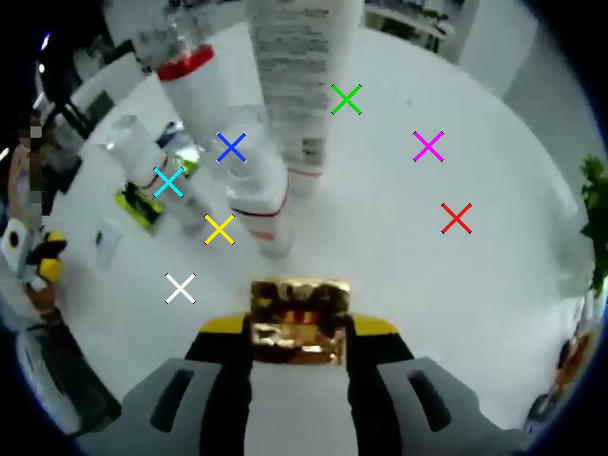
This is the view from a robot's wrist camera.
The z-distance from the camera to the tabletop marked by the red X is 185 mm.
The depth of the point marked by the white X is 162 mm.
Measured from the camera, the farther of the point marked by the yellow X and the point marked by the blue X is the point marked by the yellow X.
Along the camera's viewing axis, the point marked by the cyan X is 117 mm out.
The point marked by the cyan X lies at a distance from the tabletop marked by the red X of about 284 mm.
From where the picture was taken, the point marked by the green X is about 246 mm away.
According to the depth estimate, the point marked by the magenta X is 220 mm from the camera.
